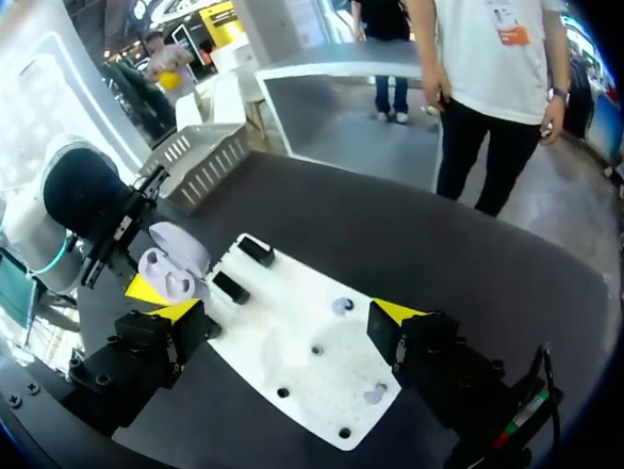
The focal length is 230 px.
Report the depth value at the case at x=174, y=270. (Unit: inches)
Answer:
4.6
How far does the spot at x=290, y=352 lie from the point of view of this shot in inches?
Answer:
8.8
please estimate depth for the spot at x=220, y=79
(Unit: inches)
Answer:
51.5
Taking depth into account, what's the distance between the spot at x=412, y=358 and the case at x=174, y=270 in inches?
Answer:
5.1
